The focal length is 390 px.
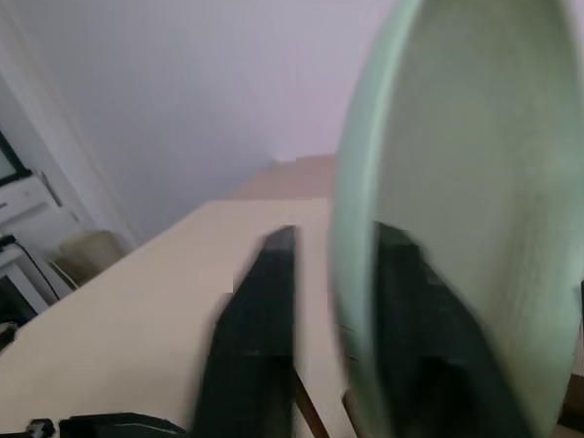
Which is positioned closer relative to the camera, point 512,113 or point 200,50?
point 512,113

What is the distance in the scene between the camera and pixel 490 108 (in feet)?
0.53

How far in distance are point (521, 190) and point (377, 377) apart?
0.510 feet

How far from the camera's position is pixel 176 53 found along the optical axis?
86.8cm

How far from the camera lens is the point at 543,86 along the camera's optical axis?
16.9cm

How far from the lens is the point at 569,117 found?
0.576ft

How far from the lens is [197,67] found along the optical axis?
859 mm

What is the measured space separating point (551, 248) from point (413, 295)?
0.515 feet

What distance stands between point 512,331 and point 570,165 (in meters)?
0.08

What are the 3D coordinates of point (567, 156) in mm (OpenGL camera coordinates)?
(131, 30, -182)

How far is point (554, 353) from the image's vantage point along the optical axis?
168 millimetres

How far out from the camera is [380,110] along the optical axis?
0.236 feet

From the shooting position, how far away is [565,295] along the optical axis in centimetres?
17.8

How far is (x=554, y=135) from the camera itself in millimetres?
180

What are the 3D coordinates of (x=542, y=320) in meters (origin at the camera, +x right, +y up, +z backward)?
(0.113, -0.046, -0.175)

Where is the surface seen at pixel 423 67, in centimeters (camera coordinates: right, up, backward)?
(4.4, 5.1, -12.8)

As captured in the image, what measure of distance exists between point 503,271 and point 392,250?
0.441 ft

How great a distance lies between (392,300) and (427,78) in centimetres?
9.2

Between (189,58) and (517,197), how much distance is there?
829mm

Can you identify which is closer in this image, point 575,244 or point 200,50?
point 575,244
